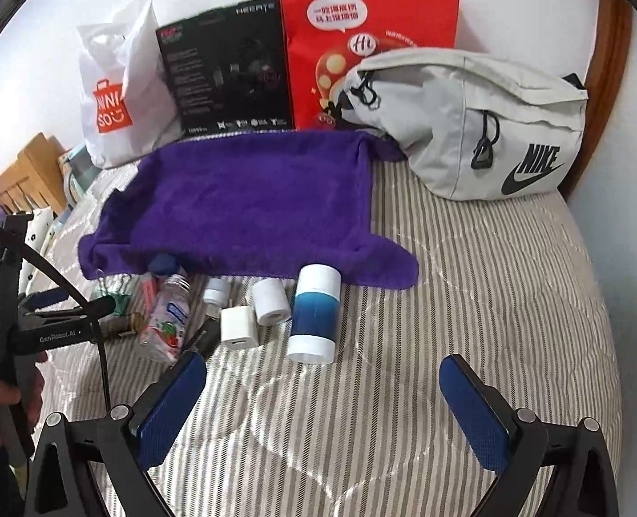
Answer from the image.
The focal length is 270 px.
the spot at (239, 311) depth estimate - 0.214 metres
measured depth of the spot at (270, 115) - 0.404 metres
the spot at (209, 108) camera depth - 0.396 metres
